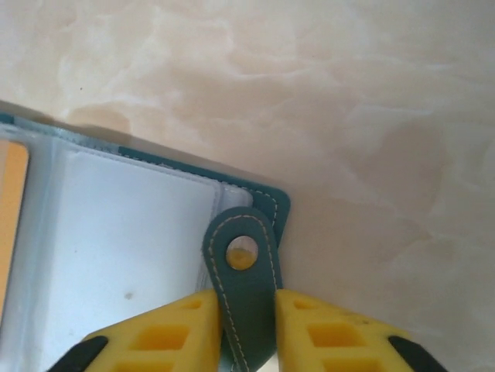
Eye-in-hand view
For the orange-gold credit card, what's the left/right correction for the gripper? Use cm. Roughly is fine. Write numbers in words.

eight centimetres left

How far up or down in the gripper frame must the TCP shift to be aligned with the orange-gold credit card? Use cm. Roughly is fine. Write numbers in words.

four centimetres up

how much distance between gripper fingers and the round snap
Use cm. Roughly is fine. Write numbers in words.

two centimetres

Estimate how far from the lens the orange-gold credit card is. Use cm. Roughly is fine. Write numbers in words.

ten centimetres

